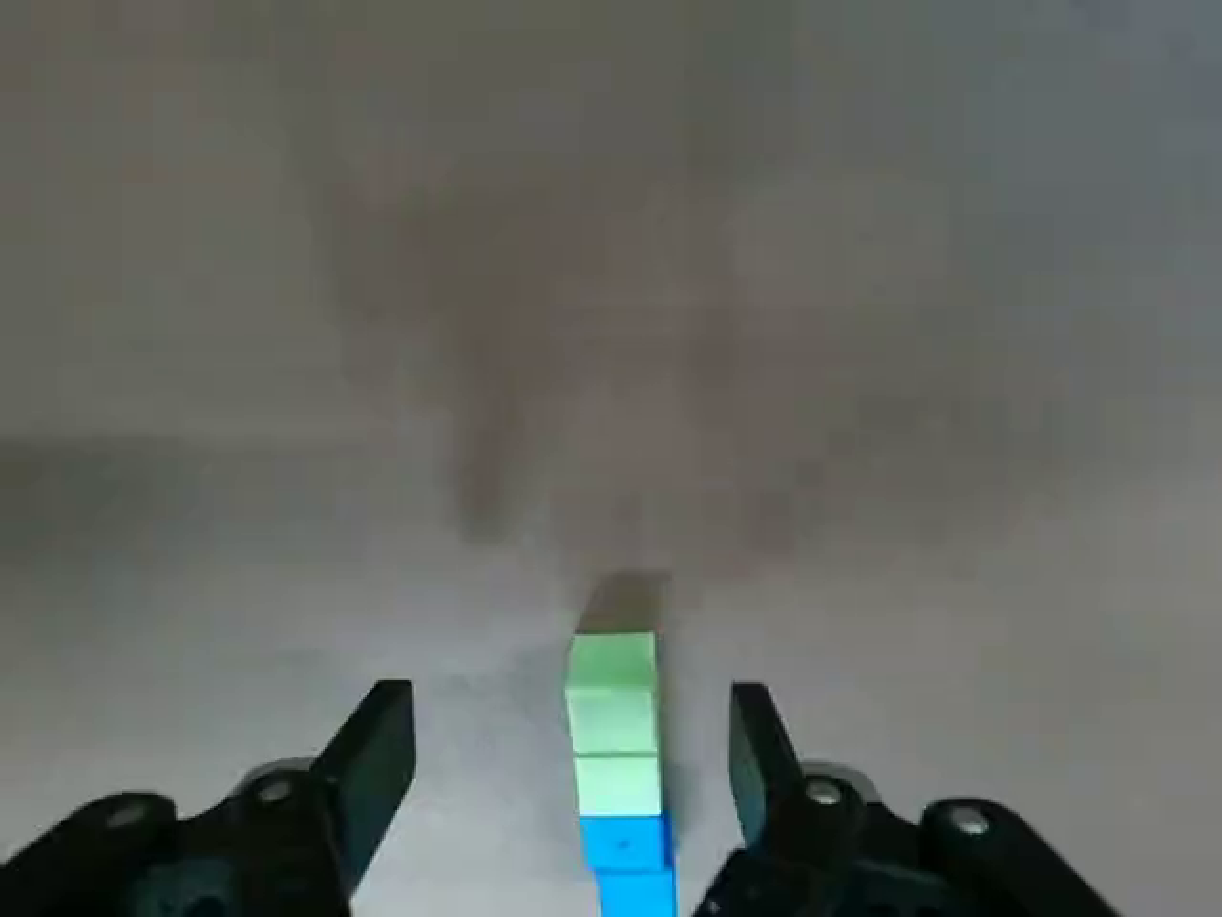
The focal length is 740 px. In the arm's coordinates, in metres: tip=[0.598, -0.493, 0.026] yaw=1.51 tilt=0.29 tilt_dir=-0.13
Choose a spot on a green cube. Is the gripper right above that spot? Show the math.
Green cube: pixel (615, 709)
Going straight down, the gripper lands at: (576, 695)
Error right in the picture ~ 0.008 m
Error up in the picture ~ -0.003 m
Picture right, in the arm's axes = (cos(yaw), sin(yaw)) = (cos(1.51), sin(1.51)) = (0.061, 0.998)
Picture up, in the arm's axes = (-sin(yaw), cos(yaw)) = (-0.998, 0.061)
Move = error right * picture right + error up * picture up = 0.008 * (0.061, 0.998) + (-0.003) * (-0.998, 0.061) = (0.003, 0.008) m
New position = tip + move = (0.598, -0.493) + (0.003, 0.008) = (0.601, -0.485) m
Distance to move = sqrt(0.003**2 + 0.008**2) = 0.009 m
Lined up (within 0.02 m)? 0.009 < 0.02, so yes
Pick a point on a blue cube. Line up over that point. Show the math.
Blue cube: pixel (627, 849)
Going straight down, the gripper lands at: (576, 695)
Error right in the picture ~ 0.011 m
Error up in the picture ~ -0.046 m
Picture right, in the arm's axes = (cos(yaw), sin(yaw)) = (cos(1.51), sin(1.51)) = (0.061, 0.998)
Picture up, in the arm's axes = (-sin(yaw), cos(yaw)) = (-0.998, 0.061)
Move = error right * picture right + error up * picture up = 0.011 * (0.061, 0.998) + (-0.046) * (-0.998, 0.061) = (0.047, 0.008) m
New position = tip + move = (0.598, -0.493) + (0.047, 0.008) = (0.645, -0.485) m
Distance to move = sqrt(0.047**2 + 0.008**2) = 0.048 m
Lined up before moving (within 0.02 m)? 0.048 >= 0.02, so no
